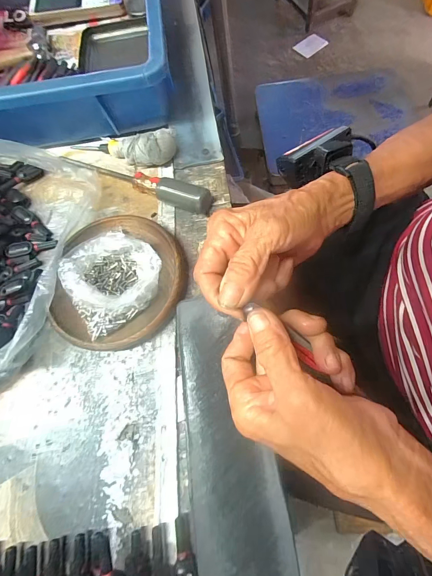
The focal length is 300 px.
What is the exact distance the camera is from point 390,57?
1057 millimetres

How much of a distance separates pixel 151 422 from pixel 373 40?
1603mm

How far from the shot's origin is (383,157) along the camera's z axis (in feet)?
0.777

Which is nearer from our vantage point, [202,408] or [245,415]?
[245,415]

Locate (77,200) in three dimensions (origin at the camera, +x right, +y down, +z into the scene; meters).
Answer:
(-0.138, -0.090, 0.311)

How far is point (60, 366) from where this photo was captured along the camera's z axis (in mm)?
271

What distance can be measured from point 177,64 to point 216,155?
5.42 inches

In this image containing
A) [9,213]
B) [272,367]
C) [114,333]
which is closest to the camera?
[272,367]

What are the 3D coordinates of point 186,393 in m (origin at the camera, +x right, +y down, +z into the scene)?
(-0.019, 0.074, 0.237)

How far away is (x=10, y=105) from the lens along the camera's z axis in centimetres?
27.0

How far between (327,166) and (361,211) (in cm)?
4.8

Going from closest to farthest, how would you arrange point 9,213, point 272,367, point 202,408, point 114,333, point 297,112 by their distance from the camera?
point 272,367 → point 202,408 → point 114,333 → point 9,213 → point 297,112

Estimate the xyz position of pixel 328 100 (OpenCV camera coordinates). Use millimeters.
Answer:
(388, -646, 938)

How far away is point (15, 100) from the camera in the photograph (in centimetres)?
26.5

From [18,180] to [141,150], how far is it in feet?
0.439

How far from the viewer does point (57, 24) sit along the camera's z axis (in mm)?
382

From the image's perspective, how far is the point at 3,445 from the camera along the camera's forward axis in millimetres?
262

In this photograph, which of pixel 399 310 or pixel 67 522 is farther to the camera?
pixel 399 310

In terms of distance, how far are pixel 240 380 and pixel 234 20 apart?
5.296 ft

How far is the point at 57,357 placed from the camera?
10.74 inches

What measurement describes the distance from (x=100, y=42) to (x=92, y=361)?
1.276 ft

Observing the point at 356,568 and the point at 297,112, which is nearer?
the point at 356,568

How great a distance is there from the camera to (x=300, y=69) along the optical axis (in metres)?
1.186
